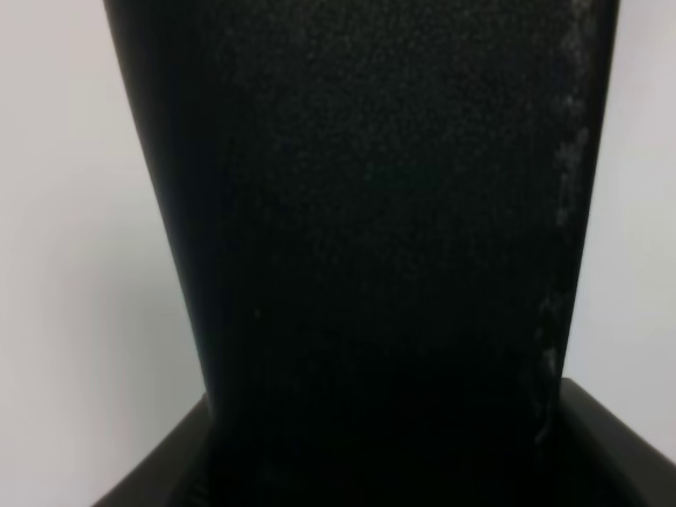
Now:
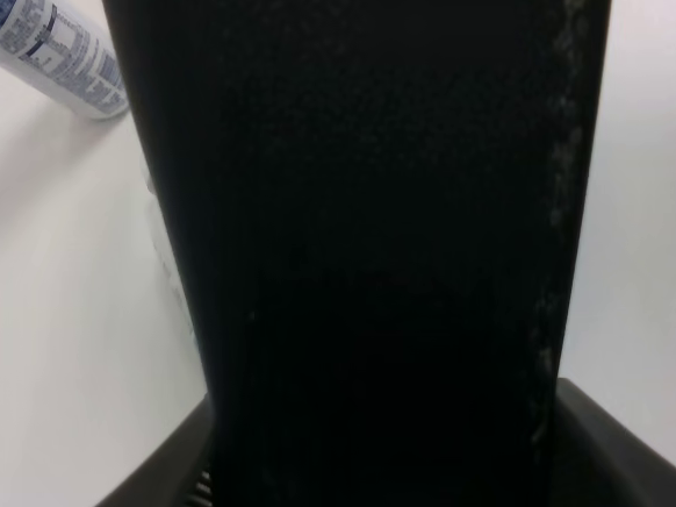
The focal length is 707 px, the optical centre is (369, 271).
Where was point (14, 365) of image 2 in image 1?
out of view
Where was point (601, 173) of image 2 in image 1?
out of view
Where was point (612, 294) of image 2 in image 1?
[667, 54]
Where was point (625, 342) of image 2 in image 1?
[666, 109]
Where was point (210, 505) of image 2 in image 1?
on the gripper
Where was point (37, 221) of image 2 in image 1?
out of view
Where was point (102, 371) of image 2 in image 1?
[60, 32]
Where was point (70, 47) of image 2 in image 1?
out of view
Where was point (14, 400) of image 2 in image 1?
out of view
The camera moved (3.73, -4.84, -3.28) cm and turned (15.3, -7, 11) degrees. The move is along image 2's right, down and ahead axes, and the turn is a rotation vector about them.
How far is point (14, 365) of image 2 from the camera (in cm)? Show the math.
Same point in image 1: out of view, so can't triangulate
Estimated depth: about 41.1 cm
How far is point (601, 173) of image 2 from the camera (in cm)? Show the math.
Same point in image 1: out of view, so can't triangulate
Estimated depth: about 35.1 cm
